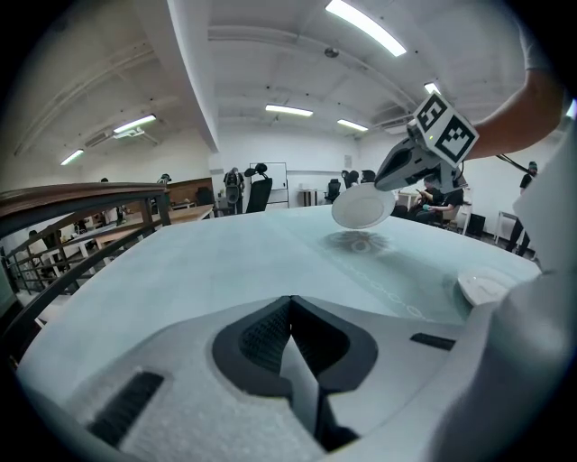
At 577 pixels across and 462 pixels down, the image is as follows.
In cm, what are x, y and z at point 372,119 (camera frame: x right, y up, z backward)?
(303.6, 398.3, -365.1)

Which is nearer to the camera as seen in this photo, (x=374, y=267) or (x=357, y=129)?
(x=374, y=267)

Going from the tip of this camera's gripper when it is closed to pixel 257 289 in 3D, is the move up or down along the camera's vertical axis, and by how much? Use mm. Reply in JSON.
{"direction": "down", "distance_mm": 25}

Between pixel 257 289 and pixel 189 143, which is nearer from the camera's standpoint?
pixel 257 289

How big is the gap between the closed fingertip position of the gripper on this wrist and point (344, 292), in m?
0.079

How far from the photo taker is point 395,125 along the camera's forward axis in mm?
3170

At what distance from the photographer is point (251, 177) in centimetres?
410.0

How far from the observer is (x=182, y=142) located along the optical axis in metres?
3.060

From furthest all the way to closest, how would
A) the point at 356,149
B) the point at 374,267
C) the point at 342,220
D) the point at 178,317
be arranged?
1. the point at 356,149
2. the point at 342,220
3. the point at 374,267
4. the point at 178,317

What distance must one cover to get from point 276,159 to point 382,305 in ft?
15.688

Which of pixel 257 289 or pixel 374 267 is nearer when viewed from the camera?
pixel 257 289

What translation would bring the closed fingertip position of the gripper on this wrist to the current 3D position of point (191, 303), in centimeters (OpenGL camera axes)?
(-12.9, -3.9, -2.6)

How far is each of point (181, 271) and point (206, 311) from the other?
12.5 cm

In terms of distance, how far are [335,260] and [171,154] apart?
5093 mm

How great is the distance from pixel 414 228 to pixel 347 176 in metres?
2.611

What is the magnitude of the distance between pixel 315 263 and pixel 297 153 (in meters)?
5.022

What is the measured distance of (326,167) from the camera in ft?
16.422

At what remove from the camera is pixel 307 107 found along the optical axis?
126.43 inches

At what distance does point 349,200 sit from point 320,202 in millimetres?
5251

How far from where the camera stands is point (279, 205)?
15.530ft

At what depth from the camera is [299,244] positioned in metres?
0.305

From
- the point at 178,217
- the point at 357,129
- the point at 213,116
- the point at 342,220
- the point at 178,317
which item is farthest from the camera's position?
the point at 357,129

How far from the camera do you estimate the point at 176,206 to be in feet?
10.374

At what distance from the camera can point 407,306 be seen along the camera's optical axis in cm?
11.4

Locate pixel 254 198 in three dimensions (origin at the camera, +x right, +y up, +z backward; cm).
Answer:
(-39.0, 36.5, -152.2)

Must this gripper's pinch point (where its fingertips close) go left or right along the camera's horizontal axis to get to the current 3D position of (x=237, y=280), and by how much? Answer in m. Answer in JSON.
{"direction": "left", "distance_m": 0.083}

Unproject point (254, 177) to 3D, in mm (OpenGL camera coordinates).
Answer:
(-1072, 1663, -4096)
